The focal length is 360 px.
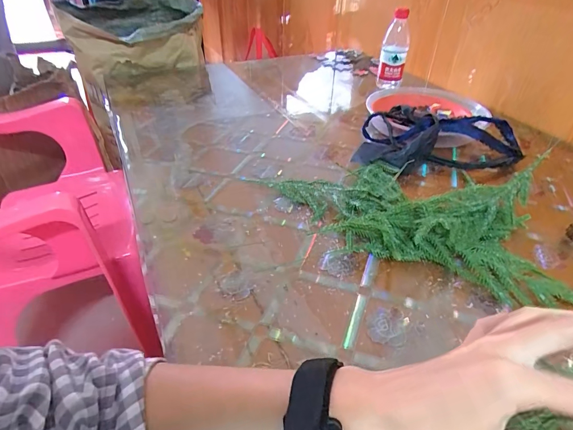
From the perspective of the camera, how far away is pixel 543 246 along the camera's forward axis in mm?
458

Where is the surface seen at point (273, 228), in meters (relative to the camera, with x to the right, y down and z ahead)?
(-0.017, 0.018, 0.469)

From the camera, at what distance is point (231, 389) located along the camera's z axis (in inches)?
9.50

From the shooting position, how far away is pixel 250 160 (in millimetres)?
603

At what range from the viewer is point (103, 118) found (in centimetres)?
105.6

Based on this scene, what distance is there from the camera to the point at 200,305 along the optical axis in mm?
374

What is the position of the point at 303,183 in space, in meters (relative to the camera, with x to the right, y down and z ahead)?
(0.026, -0.047, 0.536)

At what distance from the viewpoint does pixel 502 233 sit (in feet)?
1.450

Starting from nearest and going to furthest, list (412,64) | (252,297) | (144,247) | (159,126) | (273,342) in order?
(273,342)
(252,297)
(144,247)
(159,126)
(412,64)

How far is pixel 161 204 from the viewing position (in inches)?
20.09

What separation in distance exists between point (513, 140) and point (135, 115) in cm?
74.3

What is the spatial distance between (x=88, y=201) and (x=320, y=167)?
62.1 cm

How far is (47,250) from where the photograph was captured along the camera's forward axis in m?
0.790

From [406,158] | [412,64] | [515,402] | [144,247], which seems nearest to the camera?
[515,402]

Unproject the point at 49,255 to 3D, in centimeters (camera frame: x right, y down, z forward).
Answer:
(-51.9, 8.9, 78.4)

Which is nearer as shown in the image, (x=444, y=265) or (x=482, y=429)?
(x=482, y=429)

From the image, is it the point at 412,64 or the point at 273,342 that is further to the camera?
the point at 412,64

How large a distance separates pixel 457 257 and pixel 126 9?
1119 millimetres

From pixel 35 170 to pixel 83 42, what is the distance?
0.383 m

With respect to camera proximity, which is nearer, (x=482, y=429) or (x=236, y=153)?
(x=482, y=429)

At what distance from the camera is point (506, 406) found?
173mm

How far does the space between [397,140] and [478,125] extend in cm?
17.1

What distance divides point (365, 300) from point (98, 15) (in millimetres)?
1284
